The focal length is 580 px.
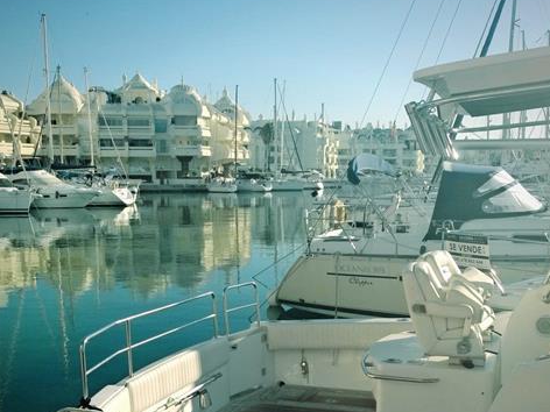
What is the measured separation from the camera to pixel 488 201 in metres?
12.9

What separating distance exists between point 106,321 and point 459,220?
8.20 meters

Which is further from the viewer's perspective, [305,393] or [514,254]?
[514,254]

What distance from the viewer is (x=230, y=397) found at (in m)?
6.12

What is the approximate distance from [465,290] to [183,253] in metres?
20.5

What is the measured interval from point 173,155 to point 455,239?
233 ft

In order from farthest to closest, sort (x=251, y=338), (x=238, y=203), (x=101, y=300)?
(x=238, y=203)
(x=101, y=300)
(x=251, y=338)

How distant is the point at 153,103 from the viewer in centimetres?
7833

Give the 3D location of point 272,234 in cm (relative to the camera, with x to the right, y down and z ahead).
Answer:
(-17, 150, 3051)

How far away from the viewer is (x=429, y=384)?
4189mm

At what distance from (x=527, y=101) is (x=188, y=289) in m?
12.5

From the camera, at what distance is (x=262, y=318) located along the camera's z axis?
45.2 feet

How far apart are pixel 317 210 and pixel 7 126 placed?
184 ft

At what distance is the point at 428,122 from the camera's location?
588cm

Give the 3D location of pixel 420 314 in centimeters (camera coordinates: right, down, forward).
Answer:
(106, 80, 431)

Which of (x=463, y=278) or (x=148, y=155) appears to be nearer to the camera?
(x=463, y=278)

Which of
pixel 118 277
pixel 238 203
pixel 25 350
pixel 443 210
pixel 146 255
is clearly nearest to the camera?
pixel 25 350

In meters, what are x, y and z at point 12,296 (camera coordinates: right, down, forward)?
(-7.39, 2.54, 15.91)

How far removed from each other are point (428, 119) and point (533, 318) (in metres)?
2.27

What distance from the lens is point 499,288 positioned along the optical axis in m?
6.62

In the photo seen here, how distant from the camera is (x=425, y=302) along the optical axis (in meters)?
4.26

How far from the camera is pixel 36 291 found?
1647cm

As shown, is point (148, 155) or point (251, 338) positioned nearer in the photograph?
point (251, 338)
